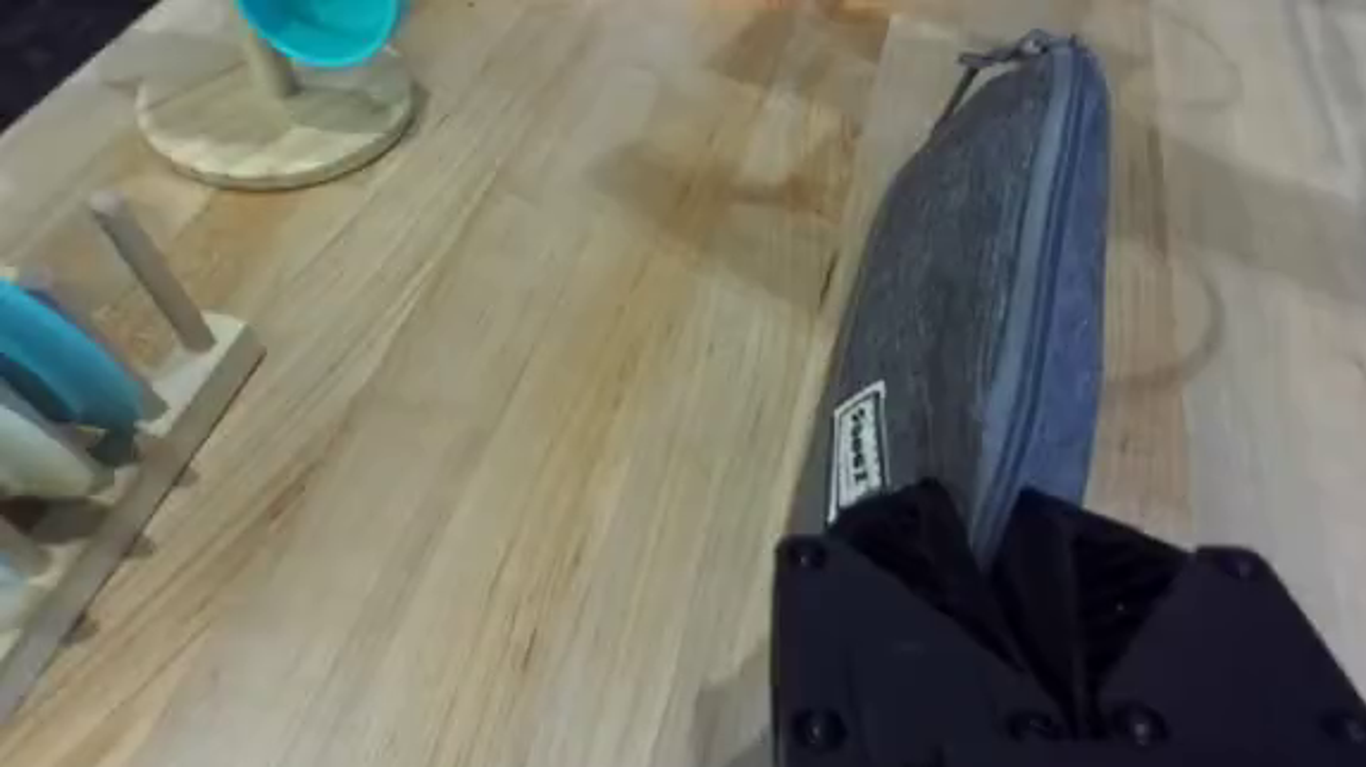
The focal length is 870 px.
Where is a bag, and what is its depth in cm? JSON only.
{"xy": [966, 360], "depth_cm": 21.6}
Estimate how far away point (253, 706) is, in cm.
22.3
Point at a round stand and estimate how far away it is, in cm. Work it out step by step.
Location: (256, 129)
Endpoints: (136, 107), (405, 126)
Size in pixels = sqrt((405 - 136)^2 + (126 - 107)^2) = 270 px
Real size ≈ 9.9 cm
Distance = focal length * real size / size in pixels = 870 * 9.9 / 270 = 31.9 cm
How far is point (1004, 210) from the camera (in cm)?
23.3
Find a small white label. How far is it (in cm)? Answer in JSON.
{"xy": [861, 456], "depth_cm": 23.3}
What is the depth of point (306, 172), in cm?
32.5
